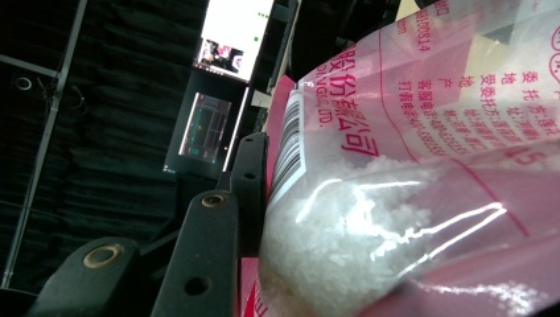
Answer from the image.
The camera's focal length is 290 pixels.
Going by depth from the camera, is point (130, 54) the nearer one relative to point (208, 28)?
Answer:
no
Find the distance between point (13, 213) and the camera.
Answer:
2.40 meters
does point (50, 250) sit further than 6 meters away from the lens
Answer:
no
